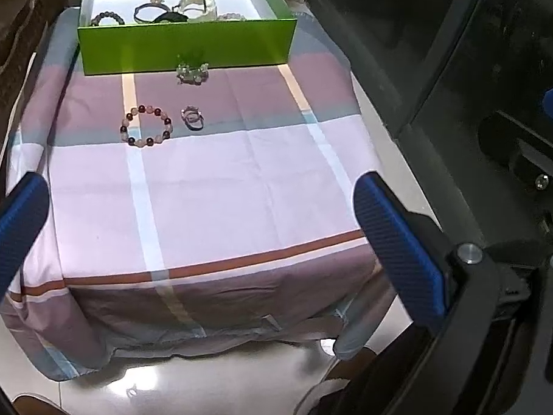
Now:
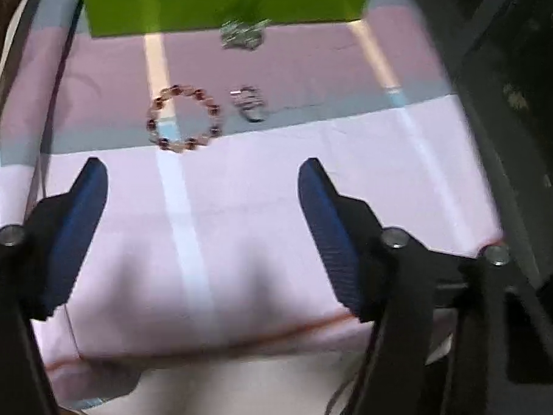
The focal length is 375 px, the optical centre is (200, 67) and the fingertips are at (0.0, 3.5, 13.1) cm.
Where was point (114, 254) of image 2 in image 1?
[92, 207]
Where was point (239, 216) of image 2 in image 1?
[179, 187]
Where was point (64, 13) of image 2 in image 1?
[66, 55]
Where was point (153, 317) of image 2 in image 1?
[115, 251]
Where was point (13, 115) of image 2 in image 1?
[31, 116]
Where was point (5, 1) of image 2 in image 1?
[28, 43]
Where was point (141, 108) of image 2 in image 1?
[117, 120]
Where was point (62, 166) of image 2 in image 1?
[61, 154]
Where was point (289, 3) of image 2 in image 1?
[228, 52]
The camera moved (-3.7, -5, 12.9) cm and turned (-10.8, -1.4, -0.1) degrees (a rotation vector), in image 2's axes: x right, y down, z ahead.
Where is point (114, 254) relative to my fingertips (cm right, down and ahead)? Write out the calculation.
In image 1: (92, 207)
Lens distortion: large, but it mostly cancels out here
Corrected for the turn = (92, 207) rotated by (10.8, 1.4, 0.1) degrees = (107, 130)
Parallax in y = 130 − 254 = -124 px
Pixels from centre = 130 − 67 = 63 px
Depth = (focal length × move down − pixels from centre × move ahead) ÷ parallax = (375 × (-5) − 63 × 12.9) ÷ (-124) = (-1875 − 812.7) ÷ (-124) = -2687.7 ÷ (-124) = 21.7 cm
Right of the camera ≈ -5.6 cm
Down from the camera ≈ 12.1 cm
From the fingertips = (right, down, depth) − fingertips = (-5.6, 12.1, 21.7) − (0.0, 3.5, 13.1) = (-5.6, 8.6, 8.6) cm
Between the fingers? no
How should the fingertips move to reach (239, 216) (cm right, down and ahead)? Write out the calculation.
In image 1: (179, 187)
Lens distortion: small
Corrected for the turn = (179, 187) rotated by (10.8, 1.4, 0.1) degrees = (189, 113)
Parallax in y = 113 − 216 = -103 px
Pixels from centre = 113 − 67 = 46 px
Depth = (focal length × move down − pixels from centre × move ahead) ÷ parallax = (375 × (-5) − 46 × 12.9) ÷ (-103) = (-1875 − 593.4) ÷ (-103) = -2468.4 ÷ (-103) = 24.0 cm
Right of the camera ≈ 2.7 cm
Down from the camera ≈ 10.2 cm
From the fingertips = (right, down, depth) − fingertips = (2.7, 10.2, 24.0) − (0.0, 3.5, 13.1) = (2.7, 6.7, 10.9) cm
Between the fingers? no
